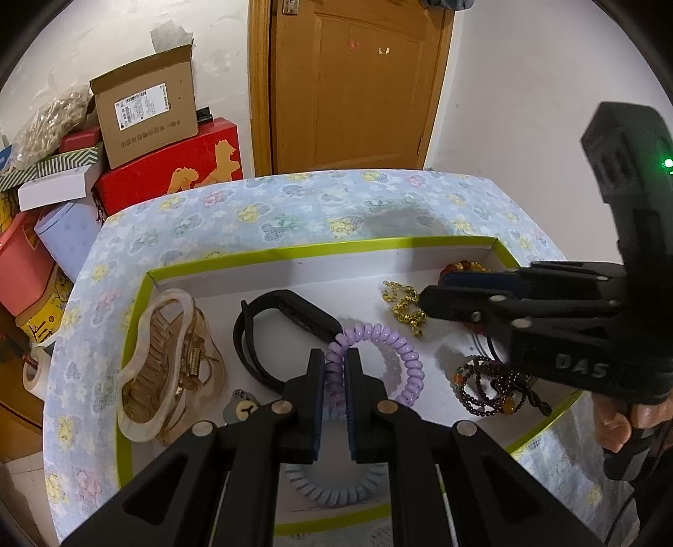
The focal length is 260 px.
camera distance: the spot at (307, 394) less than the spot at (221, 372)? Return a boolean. True
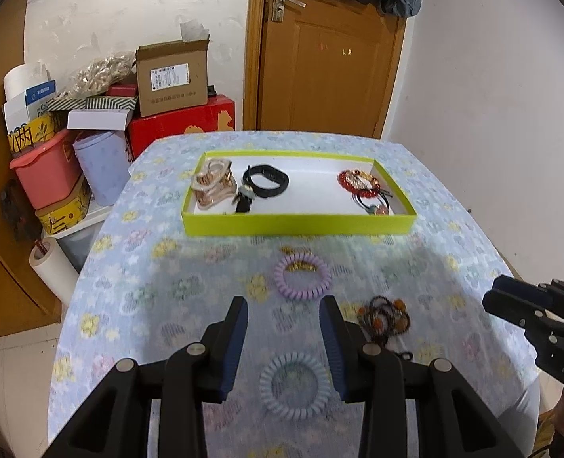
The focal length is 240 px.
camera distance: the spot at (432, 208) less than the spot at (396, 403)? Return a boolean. False
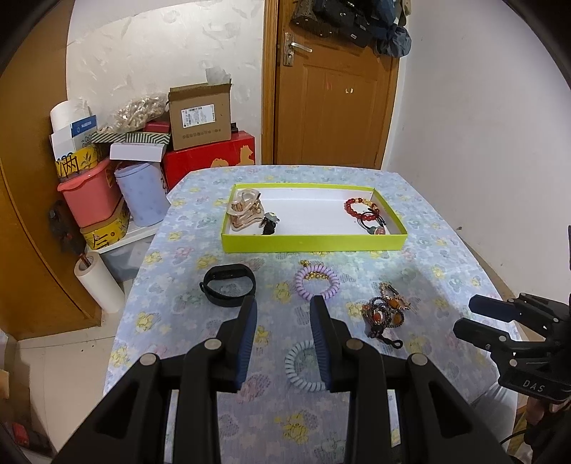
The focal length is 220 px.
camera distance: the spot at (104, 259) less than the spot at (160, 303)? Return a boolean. False
